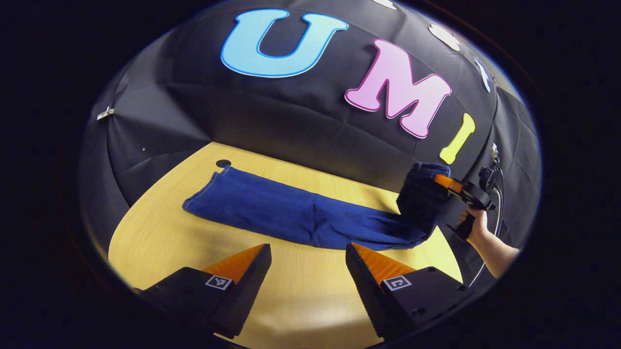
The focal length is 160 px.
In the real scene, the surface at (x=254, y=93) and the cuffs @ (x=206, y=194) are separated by 347 mm, point to point.
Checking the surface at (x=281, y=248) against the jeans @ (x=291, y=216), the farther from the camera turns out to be the jeans @ (x=291, y=216).
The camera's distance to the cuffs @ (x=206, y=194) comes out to 347 mm.
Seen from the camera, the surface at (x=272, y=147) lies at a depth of 535 mm.
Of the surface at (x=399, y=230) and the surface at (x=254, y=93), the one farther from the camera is the surface at (x=399, y=230).
